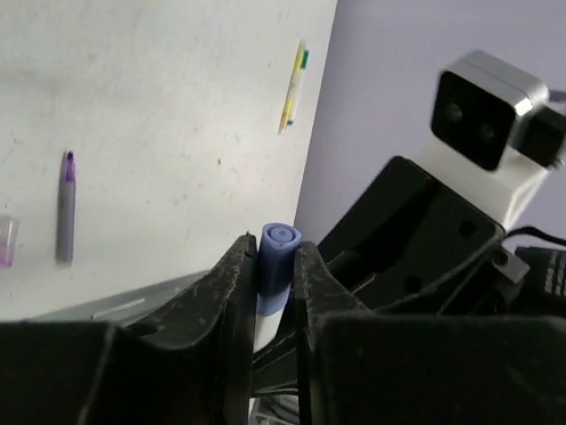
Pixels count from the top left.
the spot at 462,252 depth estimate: 7 in.
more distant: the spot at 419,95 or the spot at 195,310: The spot at 419,95.
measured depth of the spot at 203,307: 3 in.
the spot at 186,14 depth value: 19 in.
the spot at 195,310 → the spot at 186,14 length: 18 in.
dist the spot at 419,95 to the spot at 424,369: 32 in.
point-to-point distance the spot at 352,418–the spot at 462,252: 7 in.
